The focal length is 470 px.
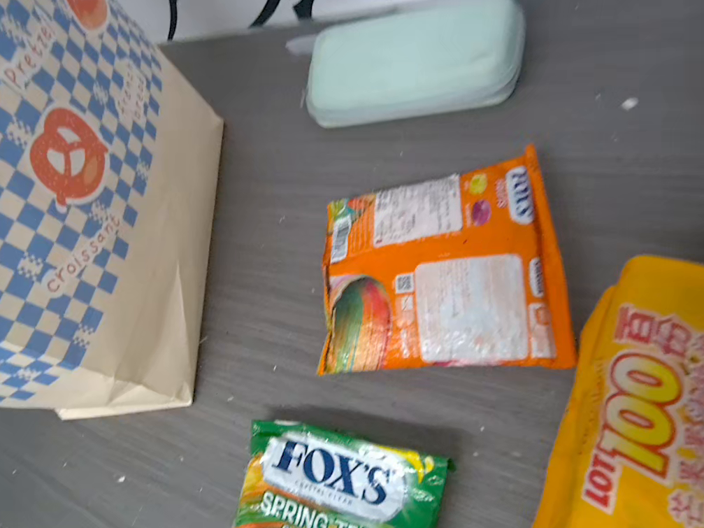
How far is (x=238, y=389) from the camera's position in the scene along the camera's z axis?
1.160 ft

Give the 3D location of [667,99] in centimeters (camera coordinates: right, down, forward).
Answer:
(20.0, -9.7, 31.8)

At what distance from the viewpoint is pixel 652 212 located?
0.964 feet

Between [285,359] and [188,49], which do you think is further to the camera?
[188,49]

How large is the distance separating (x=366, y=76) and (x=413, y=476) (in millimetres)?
279

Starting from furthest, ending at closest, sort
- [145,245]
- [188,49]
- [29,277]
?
[188,49] → [145,245] → [29,277]

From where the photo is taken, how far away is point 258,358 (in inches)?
14.14

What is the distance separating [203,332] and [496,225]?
0.25 m

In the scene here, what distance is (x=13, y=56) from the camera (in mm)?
252

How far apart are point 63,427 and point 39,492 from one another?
2.10 inches

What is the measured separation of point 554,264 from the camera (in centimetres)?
28.3

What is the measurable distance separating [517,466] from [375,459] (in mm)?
80

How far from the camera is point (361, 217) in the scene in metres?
0.35

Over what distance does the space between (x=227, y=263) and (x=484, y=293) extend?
0.748 ft

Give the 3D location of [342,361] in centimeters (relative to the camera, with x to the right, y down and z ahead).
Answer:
(-0.8, 6.2, 31.3)

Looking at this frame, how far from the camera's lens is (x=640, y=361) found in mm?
203

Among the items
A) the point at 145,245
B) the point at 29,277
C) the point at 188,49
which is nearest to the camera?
the point at 29,277

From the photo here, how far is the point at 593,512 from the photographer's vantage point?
0.620ft

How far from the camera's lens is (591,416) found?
0.21 metres

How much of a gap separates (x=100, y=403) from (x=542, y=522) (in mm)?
295

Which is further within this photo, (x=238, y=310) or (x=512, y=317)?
(x=238, y=310)

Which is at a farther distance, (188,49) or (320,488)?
(188,49)

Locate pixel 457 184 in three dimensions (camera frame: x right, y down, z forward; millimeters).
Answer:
(70, -49, 326)
